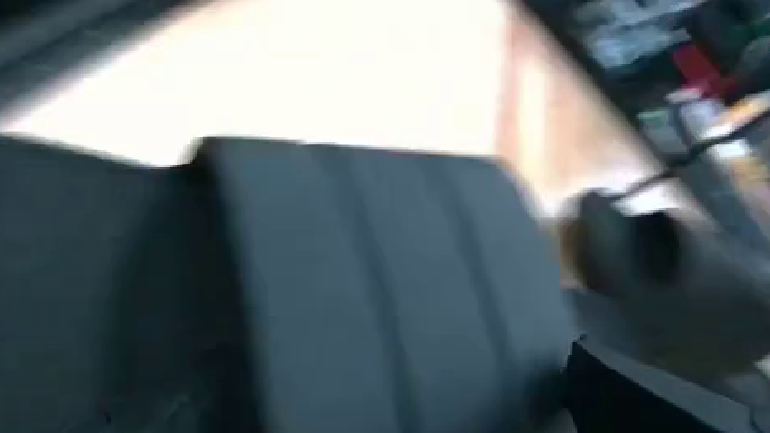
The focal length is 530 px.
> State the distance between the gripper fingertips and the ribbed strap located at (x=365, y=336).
about 24 mm
